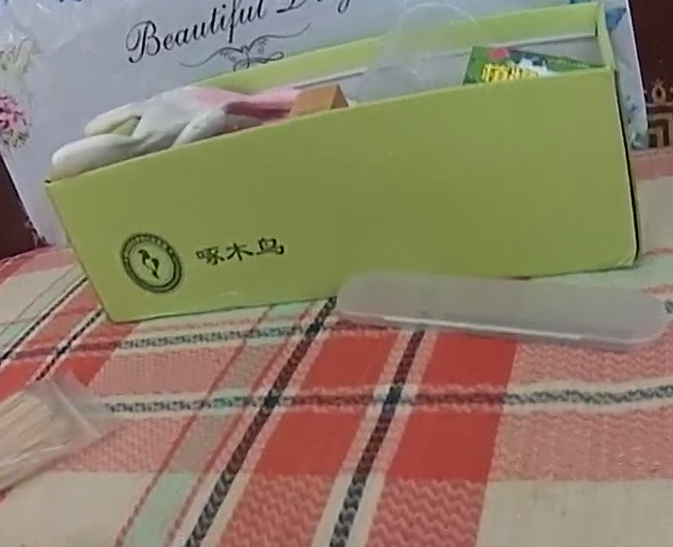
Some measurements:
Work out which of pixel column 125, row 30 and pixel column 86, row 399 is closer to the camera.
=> Pixel column 86, row 399.
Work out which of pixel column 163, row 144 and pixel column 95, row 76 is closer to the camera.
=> Pixel column 163, row 144.
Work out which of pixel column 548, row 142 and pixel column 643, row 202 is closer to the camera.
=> Pixel column 548, row 142.
